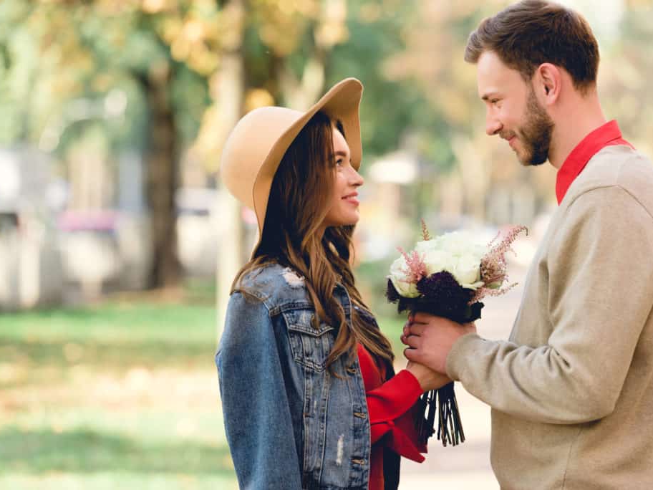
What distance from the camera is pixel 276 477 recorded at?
2769 millimetres

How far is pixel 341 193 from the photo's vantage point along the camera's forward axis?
3224 mm

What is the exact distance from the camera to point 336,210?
3.23 metres

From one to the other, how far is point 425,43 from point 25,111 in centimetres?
1149

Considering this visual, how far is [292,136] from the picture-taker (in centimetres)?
305

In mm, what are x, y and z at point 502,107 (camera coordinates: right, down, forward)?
(482, -376, 2931)

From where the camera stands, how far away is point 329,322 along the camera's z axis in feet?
9.95

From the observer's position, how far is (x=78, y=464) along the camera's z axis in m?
7.51

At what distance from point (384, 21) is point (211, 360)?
1290 centimetres

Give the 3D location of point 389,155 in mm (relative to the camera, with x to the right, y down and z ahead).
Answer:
(1959, -2777, 33044)

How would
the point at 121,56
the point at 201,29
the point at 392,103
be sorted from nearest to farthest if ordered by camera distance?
the point at 201,29 → the point at 121,56 → the point at 392,103

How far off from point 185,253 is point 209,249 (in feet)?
2.29

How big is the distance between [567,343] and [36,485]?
519cm

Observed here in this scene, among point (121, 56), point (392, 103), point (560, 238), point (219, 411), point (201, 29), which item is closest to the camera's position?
point (560, 238)

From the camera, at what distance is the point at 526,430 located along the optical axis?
9.15 feet

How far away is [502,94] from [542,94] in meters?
0.11

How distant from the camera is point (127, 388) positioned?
1083 cm

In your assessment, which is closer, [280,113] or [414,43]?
[280,113]

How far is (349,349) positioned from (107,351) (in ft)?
36.0

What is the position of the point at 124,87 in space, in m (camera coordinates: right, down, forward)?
(-4.90, -3.82, 26.05)

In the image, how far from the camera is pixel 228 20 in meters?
12.5

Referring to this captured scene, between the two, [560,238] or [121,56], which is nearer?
[560,238]
